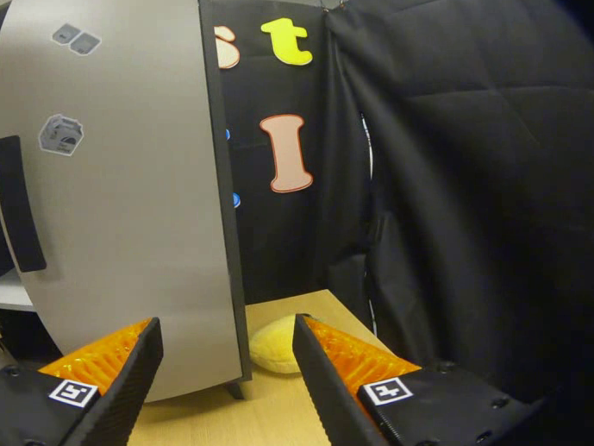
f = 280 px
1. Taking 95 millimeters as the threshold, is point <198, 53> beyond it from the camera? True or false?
True.
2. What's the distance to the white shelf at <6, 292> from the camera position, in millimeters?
258
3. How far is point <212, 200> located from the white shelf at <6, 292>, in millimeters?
443
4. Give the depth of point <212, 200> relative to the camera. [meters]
0.266
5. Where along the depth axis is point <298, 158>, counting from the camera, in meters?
0.947
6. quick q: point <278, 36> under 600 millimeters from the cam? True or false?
False.
